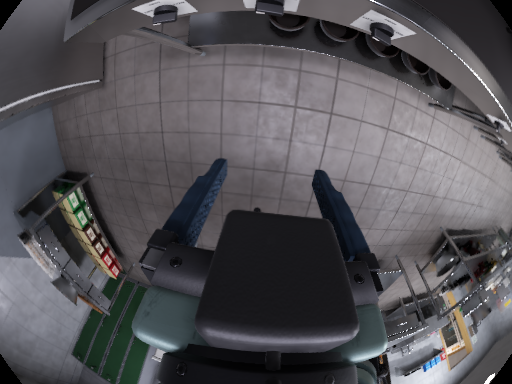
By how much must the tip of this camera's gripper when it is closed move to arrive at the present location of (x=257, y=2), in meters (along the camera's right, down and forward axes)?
(-0.011, -0.249, -0.010)

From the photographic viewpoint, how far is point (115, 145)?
107.5 cm

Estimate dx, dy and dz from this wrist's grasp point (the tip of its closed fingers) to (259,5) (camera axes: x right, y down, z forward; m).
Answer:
(-0.009, -0.243, -0.007)

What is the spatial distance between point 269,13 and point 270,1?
20mm

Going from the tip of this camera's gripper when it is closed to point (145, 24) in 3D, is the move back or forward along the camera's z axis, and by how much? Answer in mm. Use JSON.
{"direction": "forward", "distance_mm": 37}

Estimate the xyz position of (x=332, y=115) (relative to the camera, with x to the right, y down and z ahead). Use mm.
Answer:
(421, -421, 883)

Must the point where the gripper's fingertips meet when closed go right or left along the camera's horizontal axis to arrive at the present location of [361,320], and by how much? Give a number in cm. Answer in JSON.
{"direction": "right", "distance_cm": 1.9}

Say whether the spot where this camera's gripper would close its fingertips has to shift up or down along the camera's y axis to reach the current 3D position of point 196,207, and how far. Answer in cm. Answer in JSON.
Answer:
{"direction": "down", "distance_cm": 2.8}

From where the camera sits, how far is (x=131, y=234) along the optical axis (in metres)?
1.615

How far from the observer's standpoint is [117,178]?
1.237 m

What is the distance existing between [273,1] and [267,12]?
0.81 inches

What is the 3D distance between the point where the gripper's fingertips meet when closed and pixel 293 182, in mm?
989

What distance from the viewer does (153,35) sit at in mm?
340

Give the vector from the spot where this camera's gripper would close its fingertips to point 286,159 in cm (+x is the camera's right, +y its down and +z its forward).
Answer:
(16.6, -17.3, 88.5)

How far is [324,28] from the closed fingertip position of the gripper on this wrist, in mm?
689

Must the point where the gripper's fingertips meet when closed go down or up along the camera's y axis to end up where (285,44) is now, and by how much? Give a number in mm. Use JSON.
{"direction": "up", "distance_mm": 573}

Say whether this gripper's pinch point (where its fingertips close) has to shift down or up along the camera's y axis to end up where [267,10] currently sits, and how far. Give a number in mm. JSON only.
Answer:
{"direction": "up", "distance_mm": 238}

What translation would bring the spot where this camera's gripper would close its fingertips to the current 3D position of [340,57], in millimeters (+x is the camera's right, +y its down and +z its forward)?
(337, -540, 388)

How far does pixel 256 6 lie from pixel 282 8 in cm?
3.8

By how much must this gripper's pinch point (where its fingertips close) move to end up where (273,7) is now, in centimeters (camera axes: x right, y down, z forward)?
(1.1, -24.4, -0.3)
